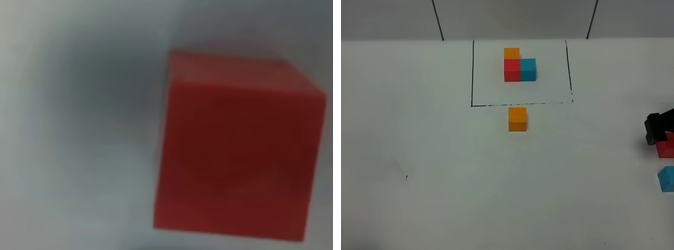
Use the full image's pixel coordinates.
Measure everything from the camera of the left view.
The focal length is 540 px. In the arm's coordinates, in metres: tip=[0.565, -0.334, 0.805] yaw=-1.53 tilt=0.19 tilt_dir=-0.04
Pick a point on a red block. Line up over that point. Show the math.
Red block: pixel (238, 144)
Where the gripper would land: (174, 195)
Offset right in the image ≈ 0.016 m
Offset up in the image ≈ 0.012 m
Image right, in the arm's axes = (cos(yaw), sin(yaw)) = (cos(-1.53), sin(-1.53)) = (0.041, -0.999)
Image up, in the arm's axes = (-sin(yaw), cos(yaw)) = (0.999, 0.041)
Move = offset right · image right + offset up · image up = 0.016 · (0.041, -0.999) + 0.012 · (0.999, 0.041) = (0.013, -0.015) m
New position = tip + move = (0.565, -0.334) + (0.013, -0.015) = (0.578, -0.349) m
Distance to move = √(0.013² + (-0.015)²) = 0.01985 m
Already lined up (within 0.02 m)? 0.01985 < 0.02, so yes
